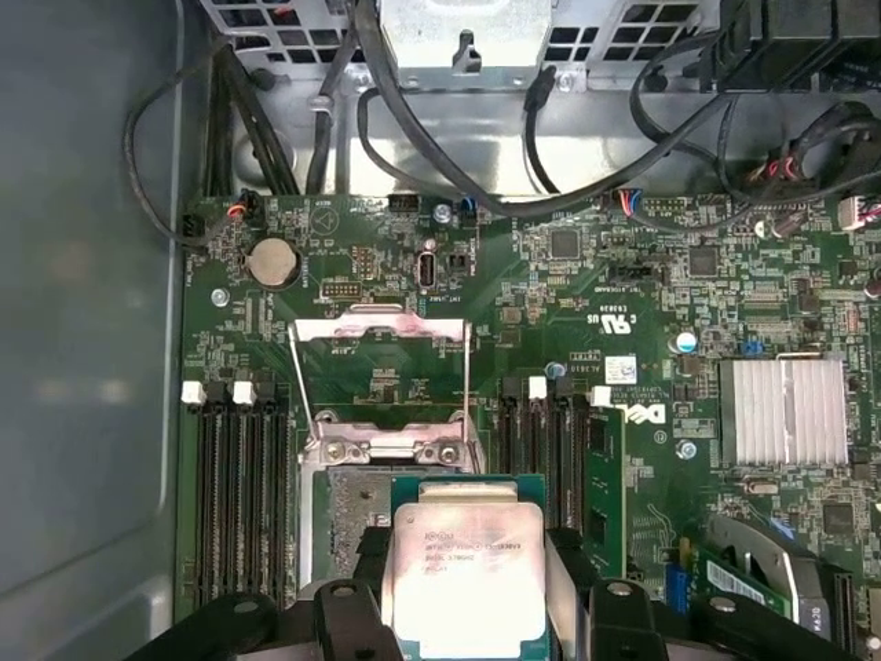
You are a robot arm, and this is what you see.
The finned silver heatsink seen at (x=785, y=409) is approximately 46 mm in width.
Measured from the camera, the finned silver heatsink seen at (x=785, y=409) is 211 mm away.
